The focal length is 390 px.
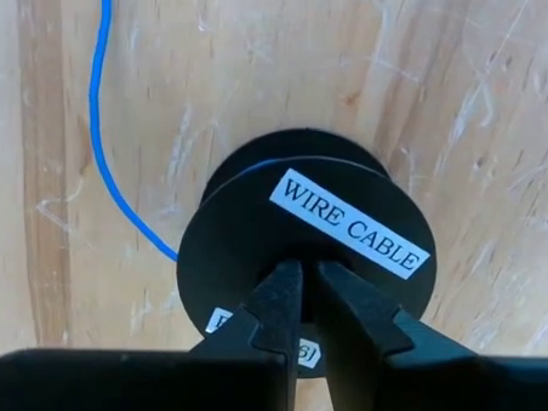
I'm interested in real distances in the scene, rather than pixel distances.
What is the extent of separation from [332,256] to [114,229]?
7.4cm

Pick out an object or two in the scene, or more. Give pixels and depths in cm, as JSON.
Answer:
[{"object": "spool", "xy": [306, 239], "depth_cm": 10.2}]

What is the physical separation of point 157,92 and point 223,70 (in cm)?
2.1

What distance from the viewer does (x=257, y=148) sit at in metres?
0.116

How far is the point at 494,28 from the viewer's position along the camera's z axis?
4.36 inches

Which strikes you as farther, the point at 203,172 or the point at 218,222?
the point at 203,172

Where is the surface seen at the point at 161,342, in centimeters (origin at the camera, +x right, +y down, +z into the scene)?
(-4.3, 5.2, 14.6)

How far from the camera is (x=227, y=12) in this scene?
0.108 metres

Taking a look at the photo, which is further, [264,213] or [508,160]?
[508,160]

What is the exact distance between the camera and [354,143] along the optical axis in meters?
0.120

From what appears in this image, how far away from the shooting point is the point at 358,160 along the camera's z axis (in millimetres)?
116

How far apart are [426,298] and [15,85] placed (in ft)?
0.440

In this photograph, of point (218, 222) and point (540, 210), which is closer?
point (218, 222)

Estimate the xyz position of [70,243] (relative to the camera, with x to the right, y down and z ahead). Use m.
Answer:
(-0.070, 0.013, 0.131)

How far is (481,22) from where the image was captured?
11.0 cm

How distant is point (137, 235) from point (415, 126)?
0.095m

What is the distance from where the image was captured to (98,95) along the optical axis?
0.115 meters

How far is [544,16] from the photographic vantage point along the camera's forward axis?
0.361 ft
